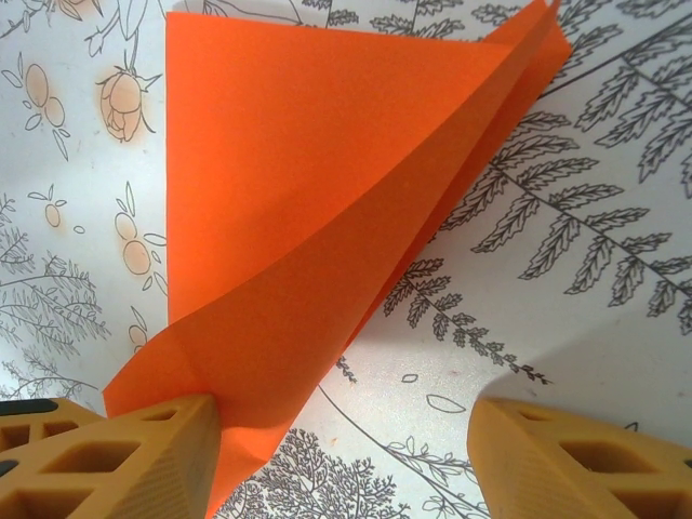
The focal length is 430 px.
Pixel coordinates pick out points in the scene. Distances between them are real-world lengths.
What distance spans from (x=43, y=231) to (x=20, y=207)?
0.01 meters

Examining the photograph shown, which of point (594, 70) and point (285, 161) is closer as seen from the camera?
point (594, 70)

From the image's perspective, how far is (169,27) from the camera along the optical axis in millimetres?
98

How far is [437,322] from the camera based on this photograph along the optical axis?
0.09 metres

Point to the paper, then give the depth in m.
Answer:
[303,216], 0.092 m

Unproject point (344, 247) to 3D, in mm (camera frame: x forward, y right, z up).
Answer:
(80, -1, 2)

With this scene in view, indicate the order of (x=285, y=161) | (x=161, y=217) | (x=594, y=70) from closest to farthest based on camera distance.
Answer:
1. (x=594, y=70)
2. (x=285, y=161)
3. (x=161, y=217)

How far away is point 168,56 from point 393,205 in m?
0.07

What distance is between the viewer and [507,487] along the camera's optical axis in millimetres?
80

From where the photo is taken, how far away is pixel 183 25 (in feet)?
0.31

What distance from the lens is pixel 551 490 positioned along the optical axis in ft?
0.21

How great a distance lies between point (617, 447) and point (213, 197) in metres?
0.10

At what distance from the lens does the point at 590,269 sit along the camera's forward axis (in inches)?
2.85

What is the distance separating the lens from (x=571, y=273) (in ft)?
0.24

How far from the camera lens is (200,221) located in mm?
108

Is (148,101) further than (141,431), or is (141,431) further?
(148,101)

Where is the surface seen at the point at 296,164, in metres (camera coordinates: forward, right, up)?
(0.089, -0.011, 0.020)

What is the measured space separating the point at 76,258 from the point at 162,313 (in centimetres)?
4.3
